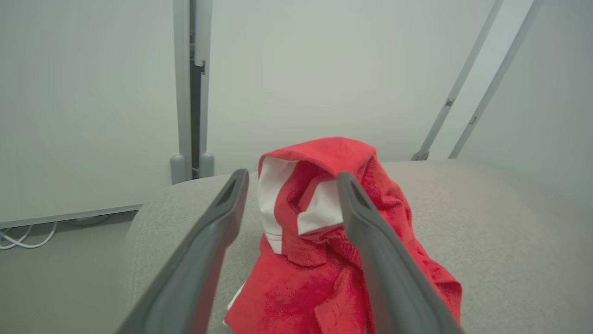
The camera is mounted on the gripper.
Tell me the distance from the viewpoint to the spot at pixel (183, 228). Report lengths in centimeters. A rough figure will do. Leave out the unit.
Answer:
30
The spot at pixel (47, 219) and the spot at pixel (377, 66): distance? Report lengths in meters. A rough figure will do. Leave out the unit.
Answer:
1.08
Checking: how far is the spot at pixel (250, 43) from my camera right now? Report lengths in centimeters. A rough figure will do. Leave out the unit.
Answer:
57
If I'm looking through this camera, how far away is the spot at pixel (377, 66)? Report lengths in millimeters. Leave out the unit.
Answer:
773
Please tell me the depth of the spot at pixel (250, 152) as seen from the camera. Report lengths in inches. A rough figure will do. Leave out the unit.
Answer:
30
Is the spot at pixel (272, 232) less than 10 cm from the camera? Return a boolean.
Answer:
False
